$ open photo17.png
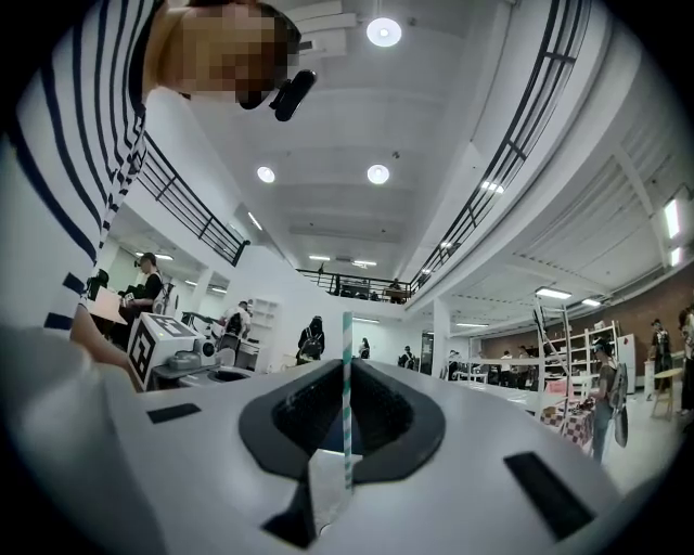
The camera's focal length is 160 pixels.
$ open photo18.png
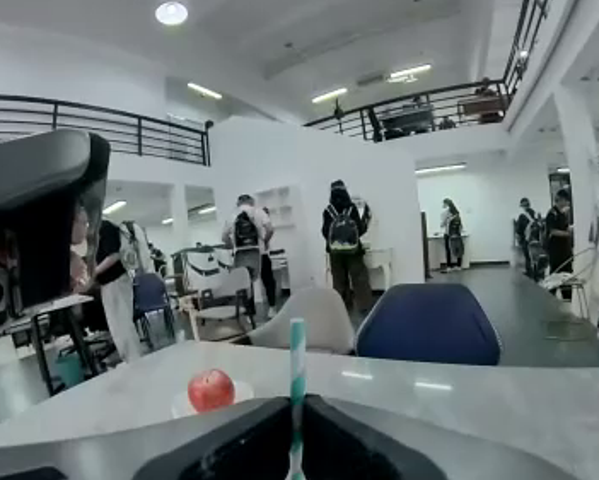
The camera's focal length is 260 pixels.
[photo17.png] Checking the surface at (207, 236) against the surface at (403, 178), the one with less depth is the surface at (207, 236).
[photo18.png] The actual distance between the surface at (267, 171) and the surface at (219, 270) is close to 6 feet.
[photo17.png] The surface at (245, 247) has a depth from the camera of 16 feet.
